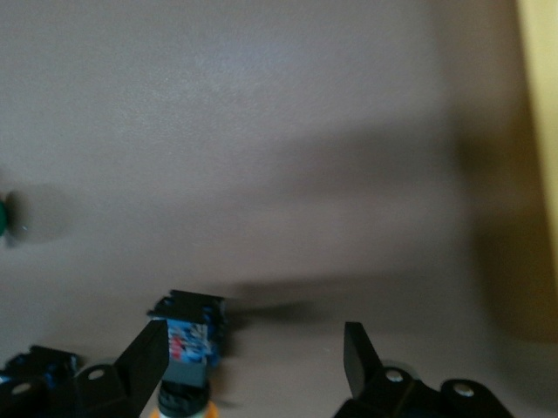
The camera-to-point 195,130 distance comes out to 6.8 in.
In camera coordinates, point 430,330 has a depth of 7.0 in.
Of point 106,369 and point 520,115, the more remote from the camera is point 520,115.
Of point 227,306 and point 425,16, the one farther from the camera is point 227,306.
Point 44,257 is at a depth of 8.2 in.
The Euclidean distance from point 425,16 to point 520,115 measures 2.3 in.
